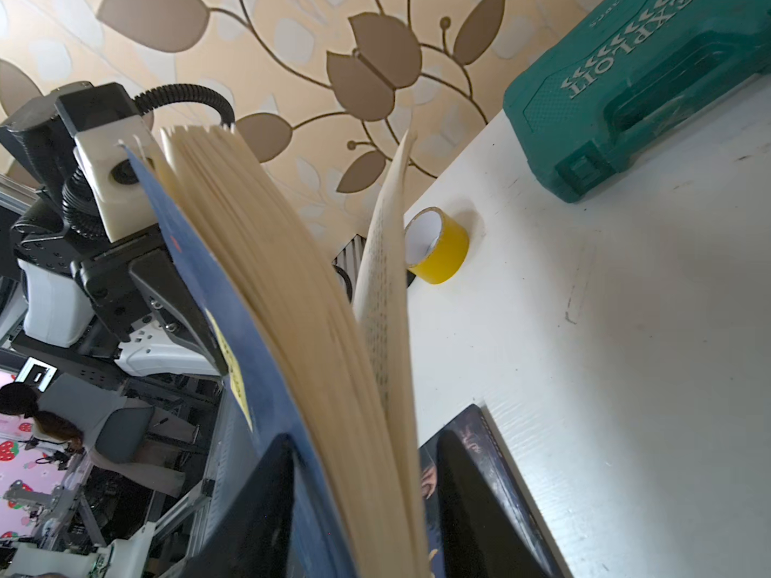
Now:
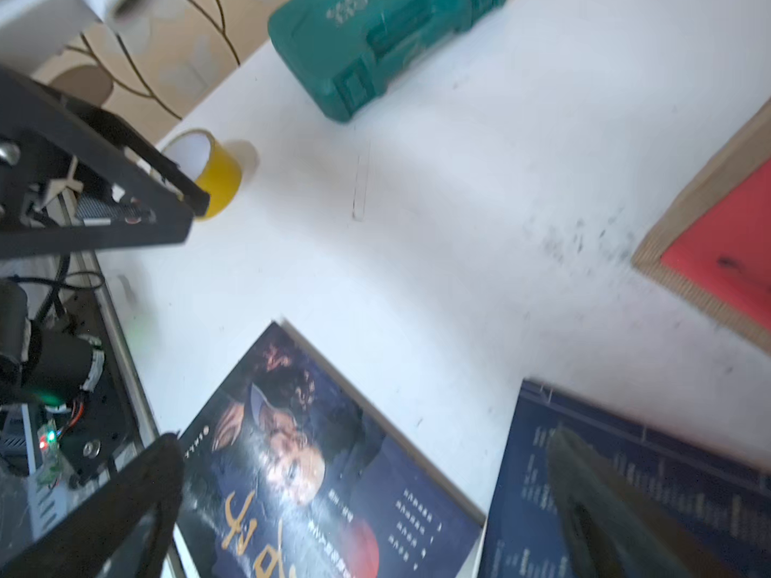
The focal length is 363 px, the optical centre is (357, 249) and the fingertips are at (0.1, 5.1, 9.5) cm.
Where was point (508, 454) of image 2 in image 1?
out of view
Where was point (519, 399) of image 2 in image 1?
out of view
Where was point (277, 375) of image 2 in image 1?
[467, 459]
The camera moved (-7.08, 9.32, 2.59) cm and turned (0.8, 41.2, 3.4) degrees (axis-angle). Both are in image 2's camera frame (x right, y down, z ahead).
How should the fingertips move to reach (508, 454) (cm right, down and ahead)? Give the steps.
Match in image 1: out of view, so can't triangulate
Depth by eye ≈ 22.4 cm
Right of the camera ≈ 9.3 cm
Down from the camera ≈ 11.8 cm
Offset = (right, down, depth) − fingertips = (9.3, 11.8, 22.4) − (0.1, 5.1, 9.5) = (9.2, 6.7, 12.9) cm
Between the fingers? no
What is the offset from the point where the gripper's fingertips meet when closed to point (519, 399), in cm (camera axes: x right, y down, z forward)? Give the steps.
Match in image 1: out of view, so can't triangulate
Depth by eye ≈ 23.7 cm
Right of the camera ≈ 10.6 cm
Down from the camera ≈ 9.1 cm
Offset = (right, down, depth) − fingertips = (10.6, 9.1, 23.7) − (0.1, 5.1, 9.5) = (10.5, 4.0, 14.2) cm
Between the fingers? no
